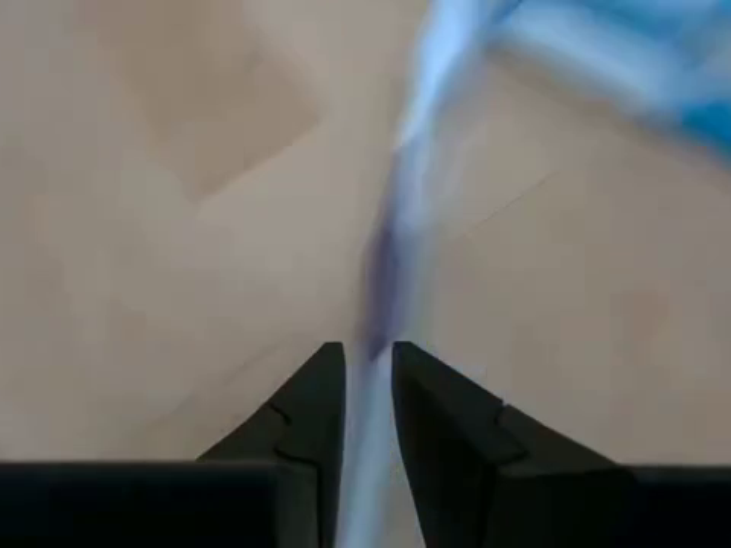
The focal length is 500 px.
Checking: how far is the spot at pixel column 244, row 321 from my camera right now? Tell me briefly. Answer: Around 133 millimeters.
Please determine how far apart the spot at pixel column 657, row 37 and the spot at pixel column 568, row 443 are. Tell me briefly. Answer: Roughly 151 millimeters in a straight line.
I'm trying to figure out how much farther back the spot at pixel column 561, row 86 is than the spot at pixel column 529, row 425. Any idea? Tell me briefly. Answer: 89 millimeters, approximately.
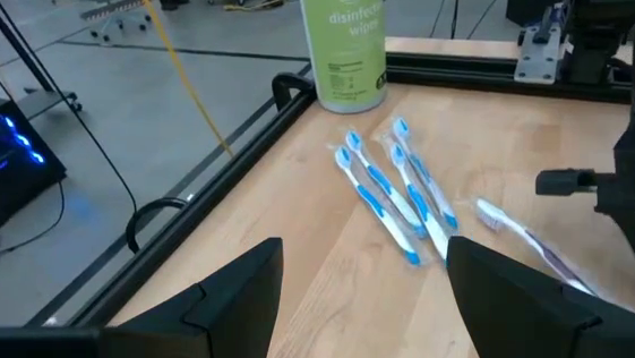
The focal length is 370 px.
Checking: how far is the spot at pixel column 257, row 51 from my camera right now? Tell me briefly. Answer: Around 3033 millimeters.
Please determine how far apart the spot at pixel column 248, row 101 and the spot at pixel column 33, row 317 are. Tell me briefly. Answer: Roughly 1586 millimeters in a straight line.
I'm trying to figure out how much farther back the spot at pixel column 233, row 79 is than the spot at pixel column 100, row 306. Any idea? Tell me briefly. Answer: 2370 millimeters, approximately.
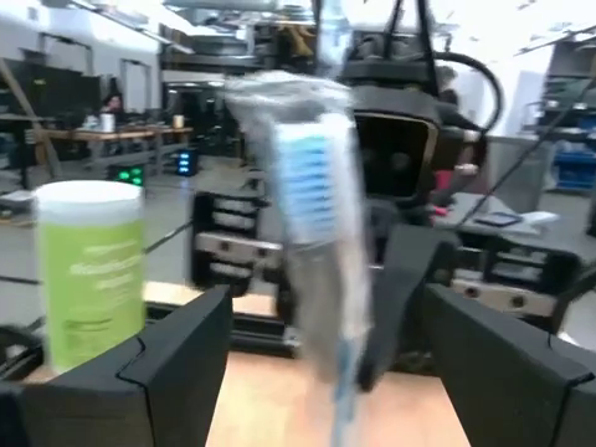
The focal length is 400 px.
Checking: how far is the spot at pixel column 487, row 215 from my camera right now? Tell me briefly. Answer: Around 1153 millimeters.
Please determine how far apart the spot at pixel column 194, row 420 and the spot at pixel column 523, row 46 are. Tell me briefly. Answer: Roughly 5735 millimeters in a straight line.
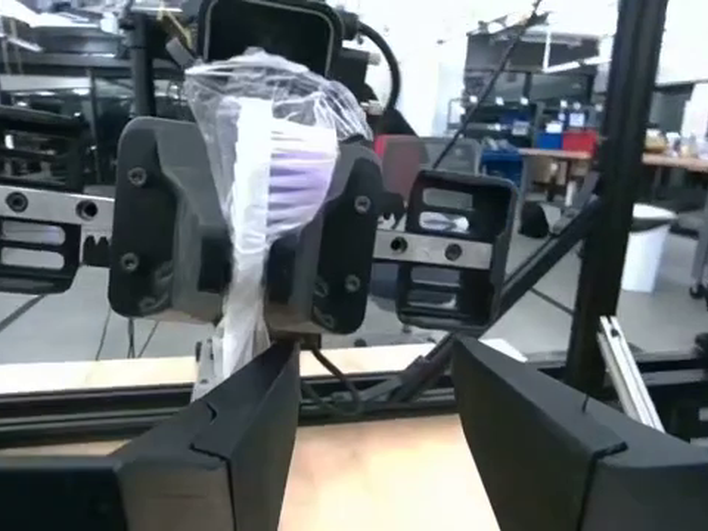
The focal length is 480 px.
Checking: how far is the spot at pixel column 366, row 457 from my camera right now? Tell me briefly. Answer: Around 446 millimeters.
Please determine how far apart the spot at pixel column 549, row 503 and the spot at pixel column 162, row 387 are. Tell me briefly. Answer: Roughly 513 millimeters in a straight line.
